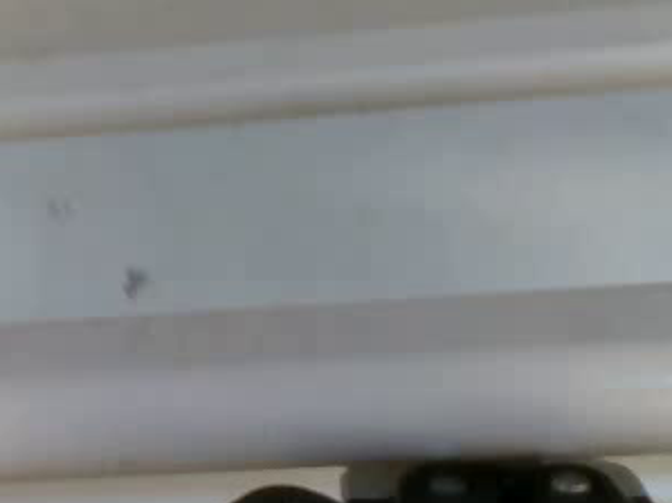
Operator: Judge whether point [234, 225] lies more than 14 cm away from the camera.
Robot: Yes
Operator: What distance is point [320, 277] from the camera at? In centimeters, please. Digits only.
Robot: 32.8
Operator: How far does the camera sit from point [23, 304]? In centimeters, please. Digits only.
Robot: 33.3
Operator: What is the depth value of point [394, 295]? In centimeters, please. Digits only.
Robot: 32.5
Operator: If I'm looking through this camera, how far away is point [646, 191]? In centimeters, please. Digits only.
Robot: 32.8
